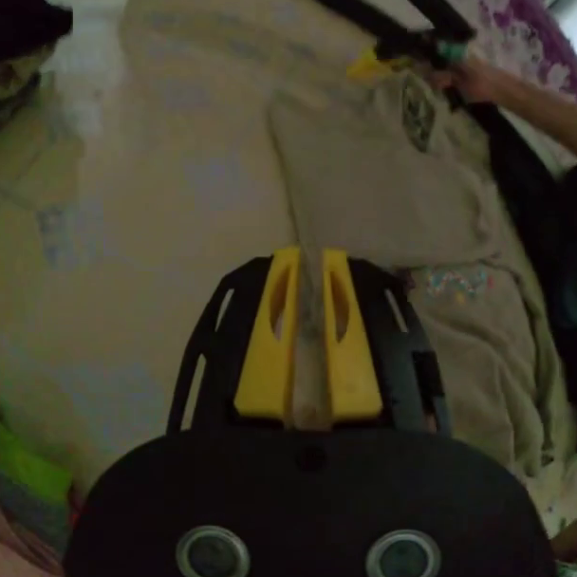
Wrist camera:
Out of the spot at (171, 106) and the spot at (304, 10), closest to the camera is the spot at (171, 106).
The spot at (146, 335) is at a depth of 8.1 inches.
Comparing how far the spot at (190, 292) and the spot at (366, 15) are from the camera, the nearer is the spot at (190, 292).
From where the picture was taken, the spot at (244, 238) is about 10.4 inches away.
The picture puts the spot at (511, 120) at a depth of 20.7 inches.
